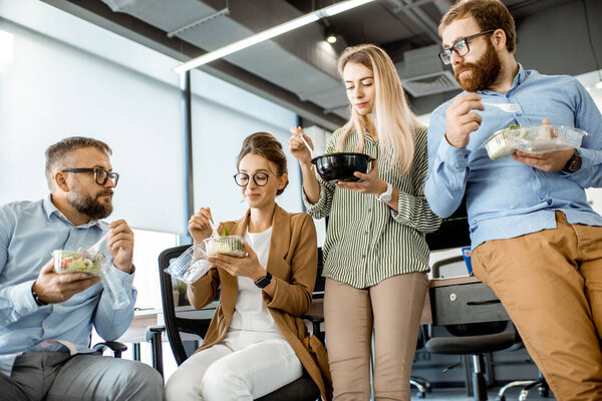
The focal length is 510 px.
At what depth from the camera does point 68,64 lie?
4590 millimetres

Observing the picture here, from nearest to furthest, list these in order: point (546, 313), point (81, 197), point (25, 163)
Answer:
point (546, 313), point (81, 197), point (25, 163)

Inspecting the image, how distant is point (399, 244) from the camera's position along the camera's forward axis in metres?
1.74

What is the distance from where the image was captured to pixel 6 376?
1478mm

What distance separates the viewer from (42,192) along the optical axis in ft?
13.6

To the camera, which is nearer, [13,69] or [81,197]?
[81,197]

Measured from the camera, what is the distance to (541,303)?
1.31 meters

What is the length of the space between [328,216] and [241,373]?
85cm

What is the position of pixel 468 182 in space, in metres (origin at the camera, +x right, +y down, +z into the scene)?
(0.52, -0.05, 1.61)

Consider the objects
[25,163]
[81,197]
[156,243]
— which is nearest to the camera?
[81,197]

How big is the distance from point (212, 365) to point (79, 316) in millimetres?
548

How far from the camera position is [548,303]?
1305 millimetres

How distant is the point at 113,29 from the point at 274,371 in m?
4.22

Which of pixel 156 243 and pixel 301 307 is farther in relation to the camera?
pixel 156 243

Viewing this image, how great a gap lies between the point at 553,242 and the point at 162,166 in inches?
178

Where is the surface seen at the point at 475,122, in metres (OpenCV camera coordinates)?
(0.47, -0.21, 1.38)

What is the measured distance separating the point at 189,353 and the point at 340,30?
492 centimetres

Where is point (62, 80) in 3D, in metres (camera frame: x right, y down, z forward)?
(-2.08, -1.05, 4.49)

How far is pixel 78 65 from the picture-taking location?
4676 mm

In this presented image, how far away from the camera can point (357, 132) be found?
200cm

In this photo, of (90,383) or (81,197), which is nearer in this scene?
(90,383)

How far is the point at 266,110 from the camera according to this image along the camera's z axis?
23.1 feet

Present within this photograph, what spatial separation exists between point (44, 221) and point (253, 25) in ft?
11.6
